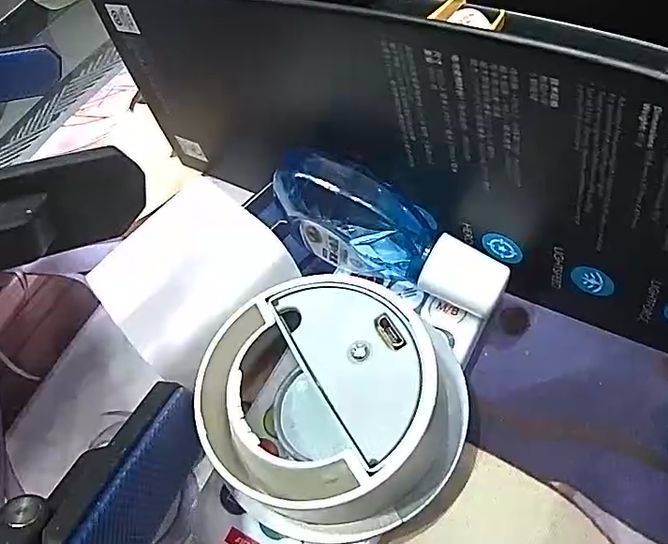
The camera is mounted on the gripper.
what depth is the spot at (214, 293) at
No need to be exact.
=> 0.13 m
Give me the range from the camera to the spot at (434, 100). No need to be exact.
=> 0.10 m
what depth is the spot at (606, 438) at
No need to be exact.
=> 0.11 m
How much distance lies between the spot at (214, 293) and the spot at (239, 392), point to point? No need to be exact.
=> 0.03 m
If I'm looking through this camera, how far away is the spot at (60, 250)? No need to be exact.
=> 0.11 m
